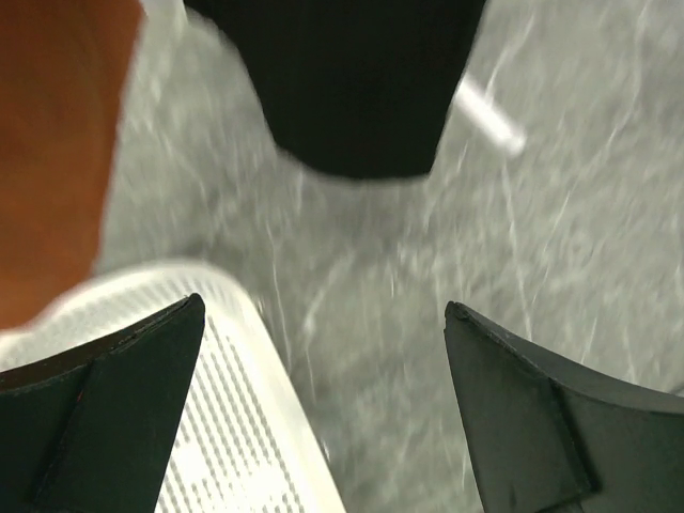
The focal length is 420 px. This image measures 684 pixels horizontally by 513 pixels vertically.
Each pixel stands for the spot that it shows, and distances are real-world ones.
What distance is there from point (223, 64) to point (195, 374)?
14.36 inches

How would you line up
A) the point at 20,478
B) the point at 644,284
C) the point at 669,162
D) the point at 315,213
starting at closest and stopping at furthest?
1. the point at 20,478
2. the point at 315,213
3. the point at 644,284
4. the point at 669,162

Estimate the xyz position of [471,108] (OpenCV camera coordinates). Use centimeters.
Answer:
(16.3, -18.8, 51.9)

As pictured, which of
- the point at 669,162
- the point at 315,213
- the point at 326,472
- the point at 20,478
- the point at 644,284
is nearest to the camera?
the point at 20,478

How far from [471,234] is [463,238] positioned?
0.041 ft

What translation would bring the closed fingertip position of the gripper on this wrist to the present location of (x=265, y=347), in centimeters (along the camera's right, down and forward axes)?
(-6.6, 6.7, 25.1)

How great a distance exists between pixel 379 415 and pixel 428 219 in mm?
230

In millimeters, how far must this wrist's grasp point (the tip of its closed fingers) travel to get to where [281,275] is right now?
323

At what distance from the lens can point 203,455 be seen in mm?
413

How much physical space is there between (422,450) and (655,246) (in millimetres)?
399

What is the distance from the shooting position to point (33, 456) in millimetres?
68

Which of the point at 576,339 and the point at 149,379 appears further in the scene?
the point at 576,339

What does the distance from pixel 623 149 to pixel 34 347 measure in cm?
71.8

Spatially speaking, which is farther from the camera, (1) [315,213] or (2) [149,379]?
(1) [315,213]

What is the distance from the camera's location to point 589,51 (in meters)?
0.584

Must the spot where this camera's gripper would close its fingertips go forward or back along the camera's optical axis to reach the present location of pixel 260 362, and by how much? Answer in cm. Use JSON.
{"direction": "forward", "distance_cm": 27.9}

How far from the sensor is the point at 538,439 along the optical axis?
0.079m

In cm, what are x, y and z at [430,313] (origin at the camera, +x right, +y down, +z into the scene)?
(10.2, 6.2, 47.9)

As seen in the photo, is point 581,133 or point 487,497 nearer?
point 487,497

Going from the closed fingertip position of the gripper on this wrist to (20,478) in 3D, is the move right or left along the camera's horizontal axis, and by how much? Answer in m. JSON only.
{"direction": "left", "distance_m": 0.046}

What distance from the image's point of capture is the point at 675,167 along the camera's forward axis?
564mm

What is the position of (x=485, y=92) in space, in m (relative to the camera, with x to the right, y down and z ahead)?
(0.191, -0.220, 0.548)

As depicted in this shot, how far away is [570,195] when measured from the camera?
53.4 cm

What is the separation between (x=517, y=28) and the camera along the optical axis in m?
0.576

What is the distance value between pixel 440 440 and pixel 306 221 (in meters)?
0.284

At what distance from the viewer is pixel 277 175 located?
1.602 ft

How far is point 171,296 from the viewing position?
1.352 feet
